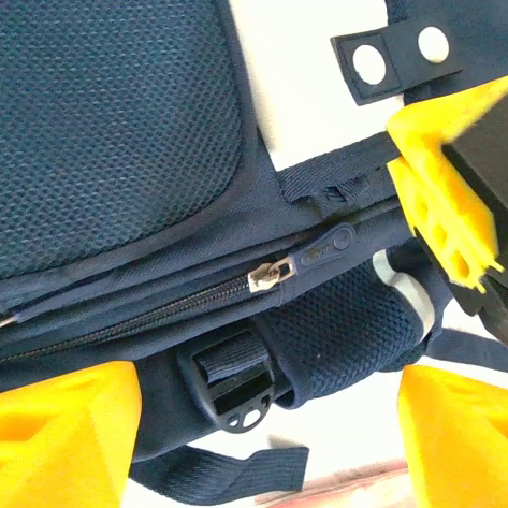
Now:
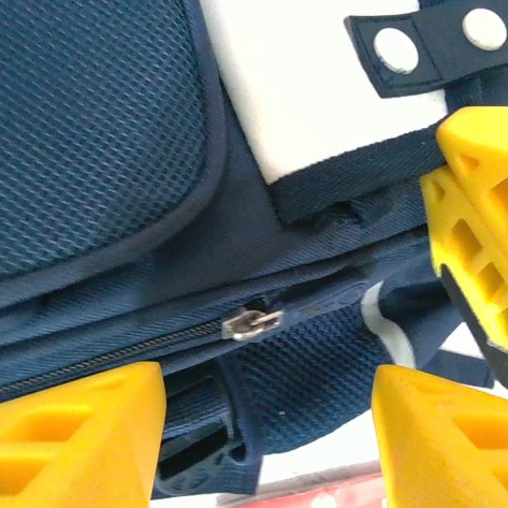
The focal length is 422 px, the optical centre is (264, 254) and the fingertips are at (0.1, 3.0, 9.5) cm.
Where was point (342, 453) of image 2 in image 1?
[375, 448]
